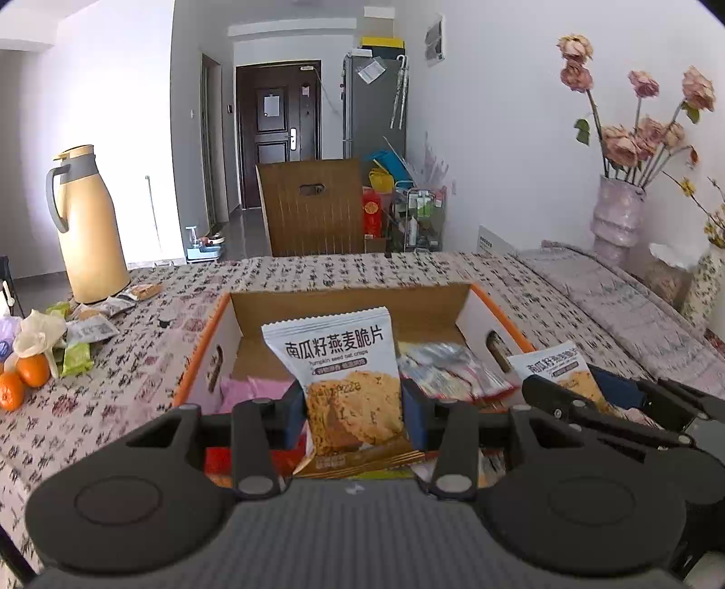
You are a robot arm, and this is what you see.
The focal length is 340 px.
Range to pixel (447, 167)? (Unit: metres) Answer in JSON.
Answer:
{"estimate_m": 1.951}
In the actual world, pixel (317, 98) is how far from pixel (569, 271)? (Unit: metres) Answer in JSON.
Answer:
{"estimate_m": 4.427}
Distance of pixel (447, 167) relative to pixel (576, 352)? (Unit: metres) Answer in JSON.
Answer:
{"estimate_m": 2.007}
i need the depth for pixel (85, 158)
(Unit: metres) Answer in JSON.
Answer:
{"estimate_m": 0.443}
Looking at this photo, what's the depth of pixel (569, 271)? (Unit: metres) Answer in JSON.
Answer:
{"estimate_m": 0.647}
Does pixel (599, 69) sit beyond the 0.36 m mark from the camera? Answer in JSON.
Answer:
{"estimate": true}
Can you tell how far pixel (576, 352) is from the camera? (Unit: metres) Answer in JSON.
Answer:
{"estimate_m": 0.197}
